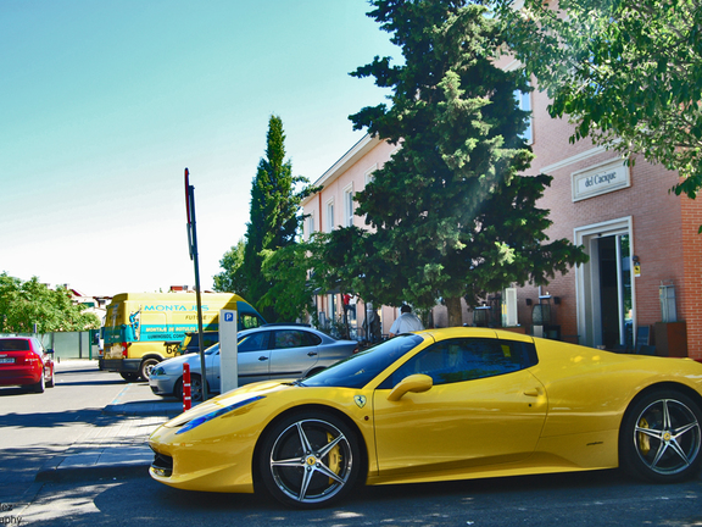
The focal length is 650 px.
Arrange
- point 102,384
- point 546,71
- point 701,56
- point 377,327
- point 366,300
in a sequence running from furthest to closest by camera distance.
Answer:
point 377,327, point 102,384, point 366,300, point 546,71, point 701,56

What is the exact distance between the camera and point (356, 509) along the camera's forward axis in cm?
479

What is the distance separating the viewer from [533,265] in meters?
12.4

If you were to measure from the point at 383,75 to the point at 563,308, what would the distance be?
27.3 ft

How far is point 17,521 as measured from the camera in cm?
467

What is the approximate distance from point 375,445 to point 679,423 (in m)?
2.60

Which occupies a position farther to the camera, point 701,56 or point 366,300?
point 366,300

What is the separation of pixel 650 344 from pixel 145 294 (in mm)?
14056

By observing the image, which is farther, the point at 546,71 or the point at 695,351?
the point at 695,351

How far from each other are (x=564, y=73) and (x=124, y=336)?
48.6 ft

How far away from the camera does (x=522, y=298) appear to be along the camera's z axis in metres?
19.2

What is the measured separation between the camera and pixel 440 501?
495 centimetres

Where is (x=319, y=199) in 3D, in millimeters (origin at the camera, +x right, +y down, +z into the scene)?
(-1979, -4077, 41508)

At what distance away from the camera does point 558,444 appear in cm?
507

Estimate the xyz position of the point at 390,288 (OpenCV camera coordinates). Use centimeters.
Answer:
(76, 48, 1247)

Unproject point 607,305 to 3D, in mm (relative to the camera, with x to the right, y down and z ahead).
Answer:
(6753, 1107, 17115)

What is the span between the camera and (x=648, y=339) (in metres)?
14.4

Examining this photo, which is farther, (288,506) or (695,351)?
(695,351)

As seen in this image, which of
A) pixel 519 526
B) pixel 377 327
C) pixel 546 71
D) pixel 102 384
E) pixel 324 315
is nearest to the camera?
pixel 519 526

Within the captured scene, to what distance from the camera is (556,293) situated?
58.9 ft

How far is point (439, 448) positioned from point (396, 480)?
15.6 inches

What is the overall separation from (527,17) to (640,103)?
10.4ft

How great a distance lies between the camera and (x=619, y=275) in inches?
627
